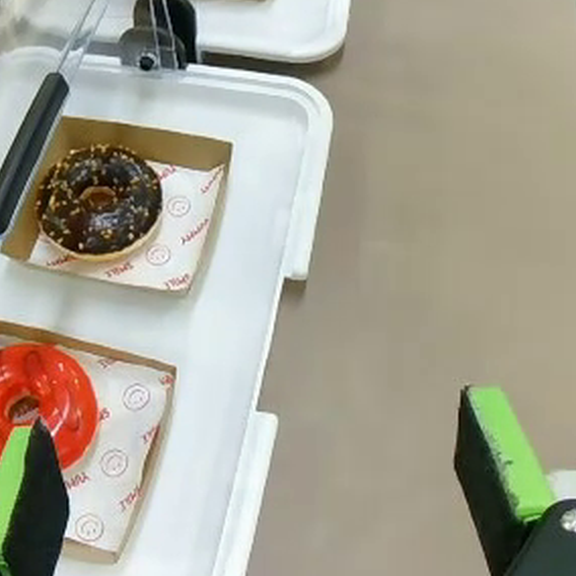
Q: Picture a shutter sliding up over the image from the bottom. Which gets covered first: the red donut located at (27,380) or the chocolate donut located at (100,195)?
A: the red donut
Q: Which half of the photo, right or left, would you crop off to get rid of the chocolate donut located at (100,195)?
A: left
